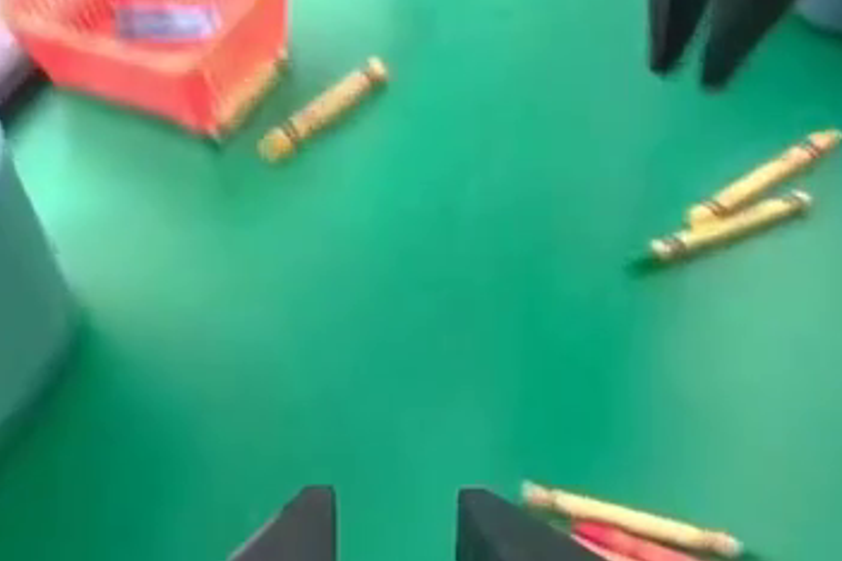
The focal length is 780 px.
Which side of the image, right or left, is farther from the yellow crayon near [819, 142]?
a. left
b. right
a.
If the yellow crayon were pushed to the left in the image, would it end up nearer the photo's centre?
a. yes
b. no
a.
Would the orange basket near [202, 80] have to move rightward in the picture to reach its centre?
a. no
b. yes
b.
